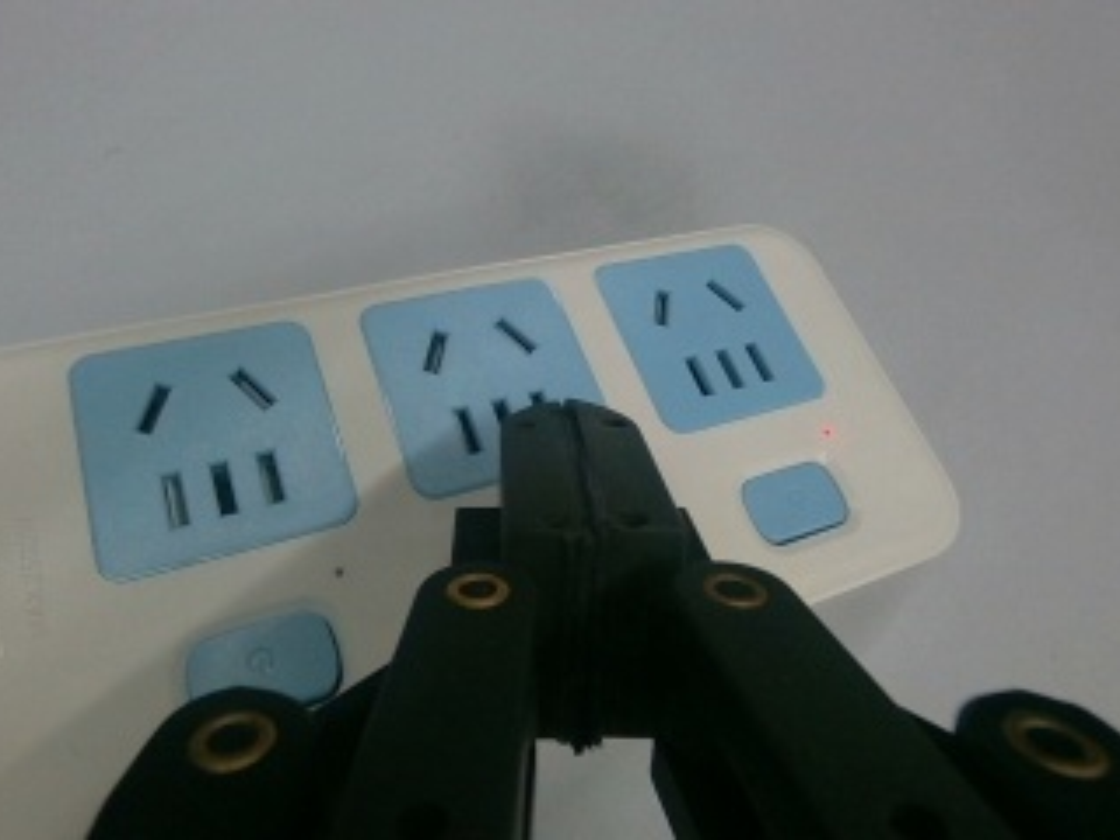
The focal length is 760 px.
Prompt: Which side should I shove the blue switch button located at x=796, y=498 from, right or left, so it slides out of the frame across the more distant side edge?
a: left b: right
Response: b

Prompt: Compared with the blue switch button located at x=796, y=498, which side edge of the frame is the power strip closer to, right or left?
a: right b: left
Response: b

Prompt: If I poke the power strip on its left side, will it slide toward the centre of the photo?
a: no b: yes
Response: b

